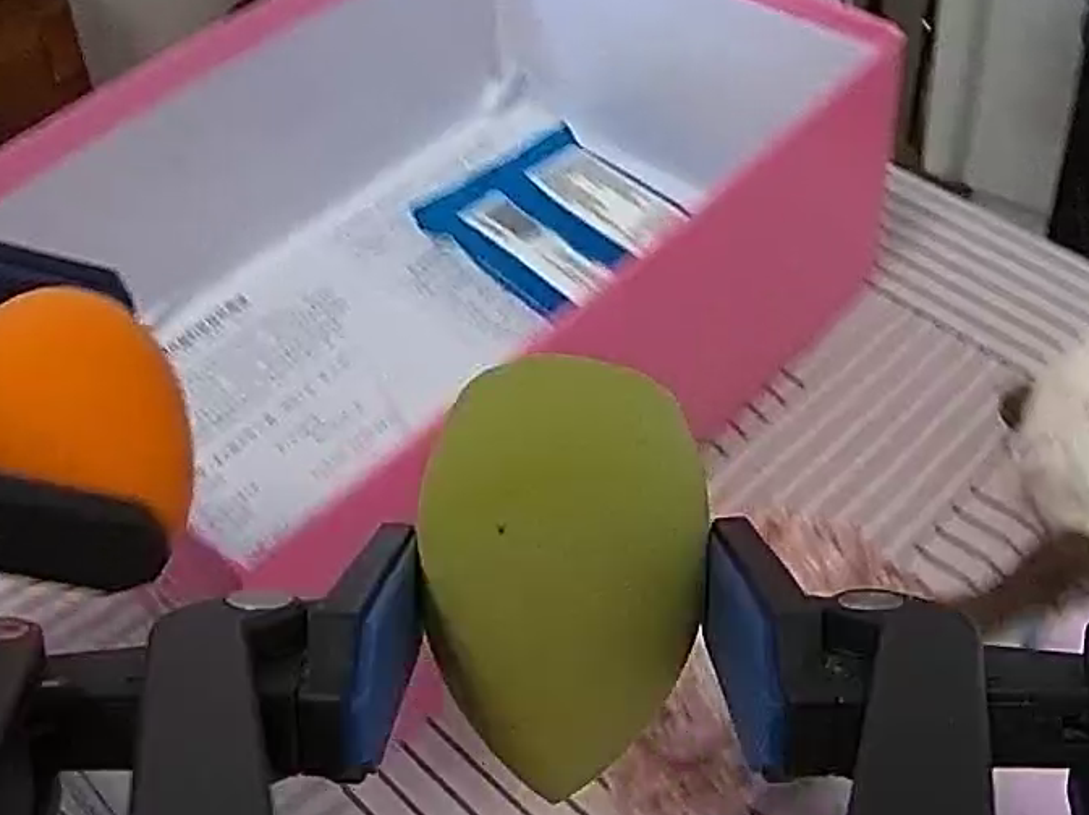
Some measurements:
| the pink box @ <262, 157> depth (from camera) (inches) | 17.6 |
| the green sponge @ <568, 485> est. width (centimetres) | 3.4 |
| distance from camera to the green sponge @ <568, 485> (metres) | 0.139 |
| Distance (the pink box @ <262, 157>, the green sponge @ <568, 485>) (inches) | 13.2 |
